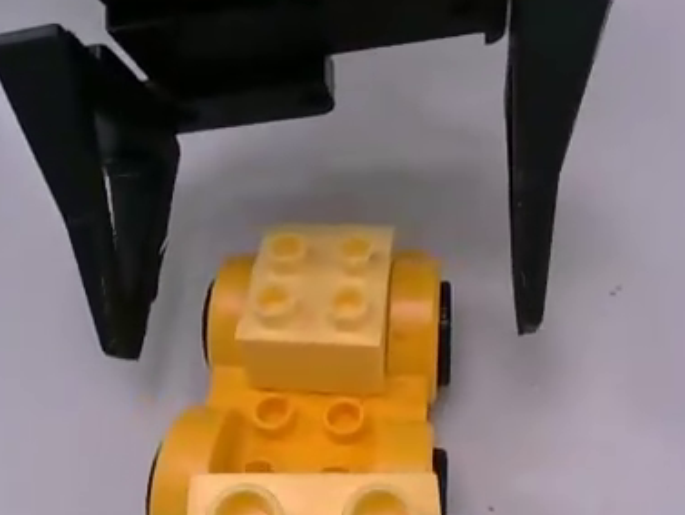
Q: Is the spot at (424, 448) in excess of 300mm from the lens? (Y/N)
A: N.
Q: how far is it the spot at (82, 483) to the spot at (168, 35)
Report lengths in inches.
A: 4.6in.
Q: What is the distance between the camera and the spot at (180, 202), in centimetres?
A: 25.1cm.
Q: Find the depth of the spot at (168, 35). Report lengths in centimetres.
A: 18.5cm.
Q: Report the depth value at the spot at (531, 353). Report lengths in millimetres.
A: 193mm.
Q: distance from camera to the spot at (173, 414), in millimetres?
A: 189mm.
